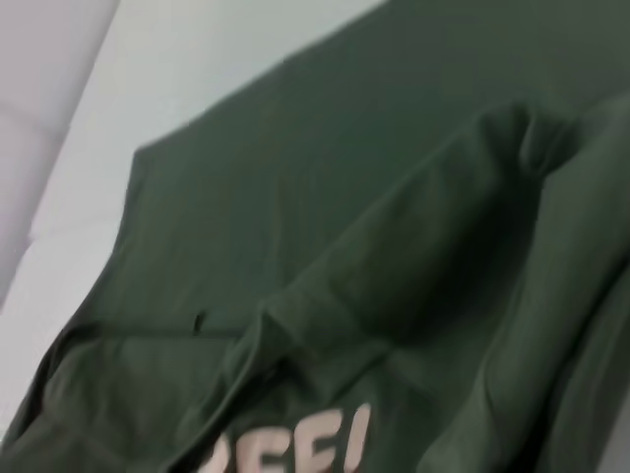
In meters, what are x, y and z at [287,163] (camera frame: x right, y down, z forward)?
(-0.026, -0.058, 0.461)

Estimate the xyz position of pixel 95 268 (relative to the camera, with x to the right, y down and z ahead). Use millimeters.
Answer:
(-234, 31, 624)

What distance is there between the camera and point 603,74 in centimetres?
30.3

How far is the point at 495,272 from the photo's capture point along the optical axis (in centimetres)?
30.3

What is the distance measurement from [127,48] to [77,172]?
0.204 metres

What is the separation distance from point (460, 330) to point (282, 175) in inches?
8.24

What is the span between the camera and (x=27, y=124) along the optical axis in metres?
0.852

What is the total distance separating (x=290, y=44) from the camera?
541 millimetres

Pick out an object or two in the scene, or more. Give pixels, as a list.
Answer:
- letters (306,444)

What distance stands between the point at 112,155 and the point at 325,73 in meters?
0.357

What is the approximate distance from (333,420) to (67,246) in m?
0.498

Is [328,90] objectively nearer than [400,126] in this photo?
No

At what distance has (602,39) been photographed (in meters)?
0.313

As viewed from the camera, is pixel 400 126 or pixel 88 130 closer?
pixel 400 126

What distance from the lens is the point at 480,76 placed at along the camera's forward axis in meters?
0.361

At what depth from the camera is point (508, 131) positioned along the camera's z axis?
0.314m

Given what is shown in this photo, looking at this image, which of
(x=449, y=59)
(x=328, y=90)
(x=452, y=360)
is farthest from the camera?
(x=328, y=90)

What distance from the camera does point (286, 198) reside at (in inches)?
17.42
